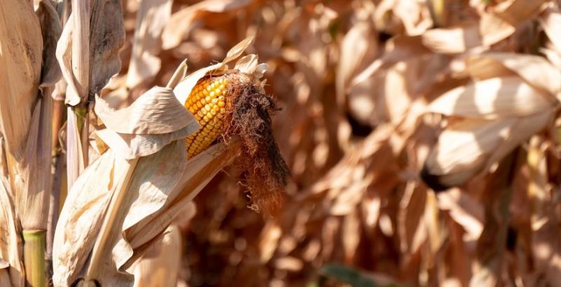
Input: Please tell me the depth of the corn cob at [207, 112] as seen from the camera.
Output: Around 30.5 in.
